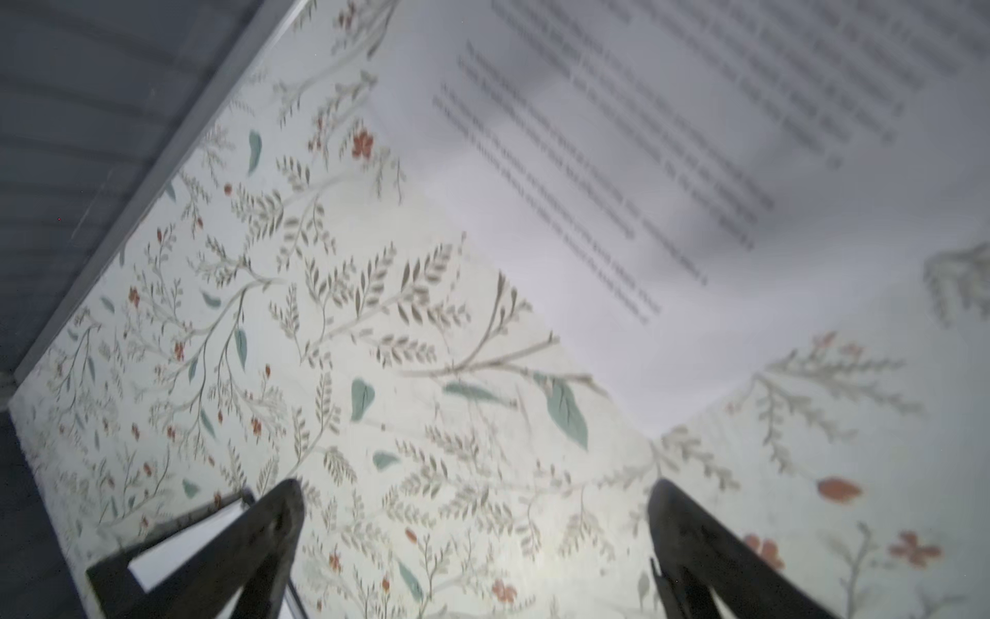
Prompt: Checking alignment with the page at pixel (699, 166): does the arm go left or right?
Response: right

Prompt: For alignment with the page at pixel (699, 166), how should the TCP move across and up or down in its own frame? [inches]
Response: right: 3.3 in / up: 2.8 in

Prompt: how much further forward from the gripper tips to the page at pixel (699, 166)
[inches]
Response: roughly 2.9 in

